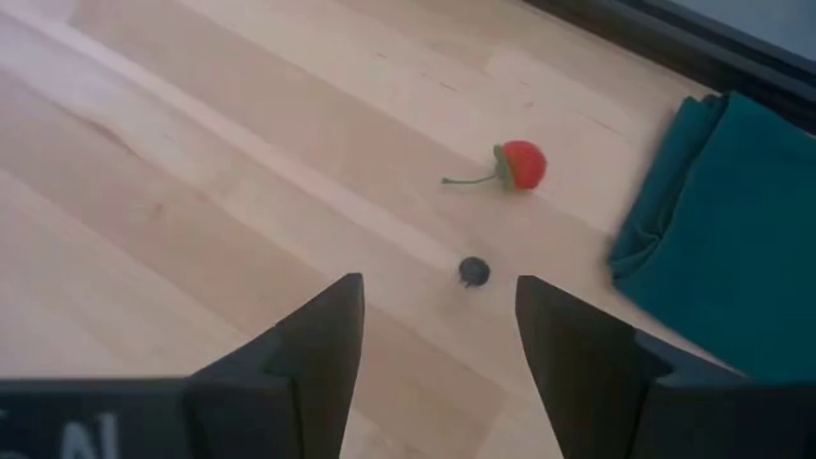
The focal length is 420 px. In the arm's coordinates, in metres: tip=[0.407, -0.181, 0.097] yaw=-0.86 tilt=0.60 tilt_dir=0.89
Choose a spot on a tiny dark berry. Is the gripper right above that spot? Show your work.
Tiny dark berry: pixel (474, 269)
Where the gripper would land: (452, 311)
Gap right in the picture ≈ 0.011 m
Gap up in the picture ≈ 0.021 m
Picture right, in the arm's axes = (cos(yaw), sin(yaw)) = (cos(-0.86), sin(-0.86)) = (0.652, -0.758)
Picture up, in the arm's axes = (-sin(yaw), cos(yaw)) = (0.758, 0.652)
Move = gap right × picture right + gap up × picture up = 0.011 × (0.652, -0.758) + 0.021 × (0.758, 0.652) = (0.023, 0.005) m
Goal = tip + move = (0.407, -0.181) + (0.023, 0.005) = (0.430, -0.176) m
Distance to move = √(0.023² + 0.005²) = 0.024 m
Lined up (within 0.02 m)? 0.024 ≥ 0.02, so no
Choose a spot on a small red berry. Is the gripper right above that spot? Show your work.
Small red berry: pixel (519, 171)
Where the gripper would land: (452, 311)
Gap right in the picture ≈ 0.035 m
Gap up in the picture ≈ 0.070 m
Picture right, in the arm's axes = (cos(yaw), sin(yaw)) = (cos(-0.86), sin(-0.86)) = (0.652, -0.758)
Picture up, in the arm's axes = (-sin(yaw), cos(yaw)) = (0.758, 0.652)
Move = gap right × picture right + gap up × picture up = 0.035 × (0.652, -0.758) + 0.070 × (0.758, 0.652) = (0.076, 0.019) m
Goal = tip + move = (0.407, -0.181) + (0.076, 0.019) = (0.483, -0.162) m
Distance to move = √(0.076² + 0.019²) = 0.078 m
Lined up (within 0.02 m)? 0.078 ≥ 0.02, so no
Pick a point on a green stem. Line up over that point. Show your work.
Green stem: pixel (446, 180)
Where the gripper would land: (452, 311)
Gap right in the picture ≈ -0.002 m
Gap up in the picture ≈ 0.069 m
Picture right, in the arm's axes = (cos(yaw), sin(yaw)) = (cos(-0.86), sin(-0.86)) = (0.652, -0.758)
Picture up, in the arm's axes = (-sin(yaw), cos(yaw)) = (0.758, 0.652)
Move = gap right × picture right + gap up × picture up = -0.002 × (0.652, -0.758) + 0.069 × (0.758, 0.652) = (0.051, 0.047) m
Goal = tip + move = (0.407, -0.181) + (0.051, 0.047) = (0.458, -0.134) m
Distance to move = √(0.051² + 0.047²) = 0.069 m
Already lined up (within 0.02 m)? 0.069 ≥ 0.02, so no
